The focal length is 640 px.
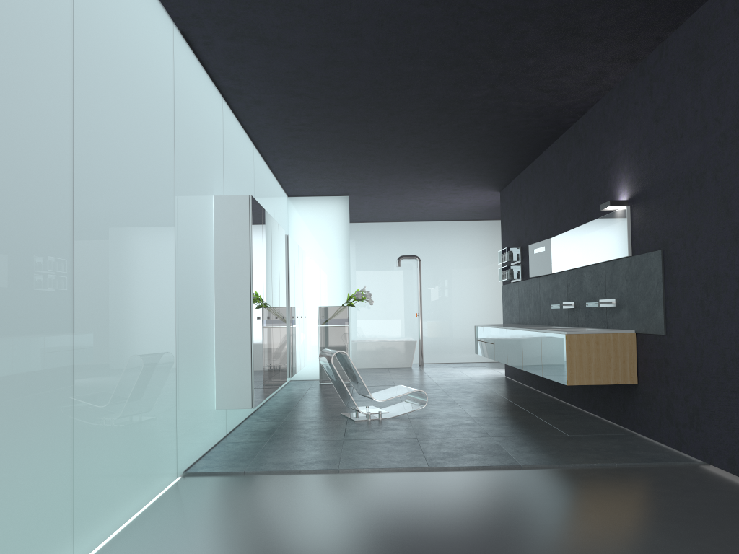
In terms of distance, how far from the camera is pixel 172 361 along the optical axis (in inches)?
203

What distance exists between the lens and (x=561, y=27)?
5.62m

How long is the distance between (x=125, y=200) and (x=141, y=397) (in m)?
1.35

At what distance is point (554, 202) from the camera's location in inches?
372

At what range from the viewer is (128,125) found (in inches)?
169

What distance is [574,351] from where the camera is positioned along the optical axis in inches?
262

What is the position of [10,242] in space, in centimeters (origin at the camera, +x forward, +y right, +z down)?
(283, -159, -21)

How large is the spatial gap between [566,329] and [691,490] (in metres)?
3.38

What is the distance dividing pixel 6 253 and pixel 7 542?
125 centimetres

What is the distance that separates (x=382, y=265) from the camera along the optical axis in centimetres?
1698

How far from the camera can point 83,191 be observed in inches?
141

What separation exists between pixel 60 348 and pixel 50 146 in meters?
1.02

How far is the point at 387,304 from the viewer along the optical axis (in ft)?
55.6

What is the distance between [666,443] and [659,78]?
11.3 feet

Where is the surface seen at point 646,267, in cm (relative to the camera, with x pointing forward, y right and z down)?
(635, 275, -23)

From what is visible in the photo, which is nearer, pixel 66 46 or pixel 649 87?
pixel 66 46

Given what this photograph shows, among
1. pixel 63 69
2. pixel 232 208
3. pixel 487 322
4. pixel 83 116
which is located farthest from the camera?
pixel 487 322

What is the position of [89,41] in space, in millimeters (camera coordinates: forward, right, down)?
(3686, -1615, -1438)

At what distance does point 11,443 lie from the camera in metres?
2.81

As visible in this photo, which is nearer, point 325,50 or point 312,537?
point 312,537

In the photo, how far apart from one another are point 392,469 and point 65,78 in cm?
377

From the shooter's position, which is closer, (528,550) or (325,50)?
(528,550)

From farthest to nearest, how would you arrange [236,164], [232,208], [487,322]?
[487,322]
[236,164]
[232,208]
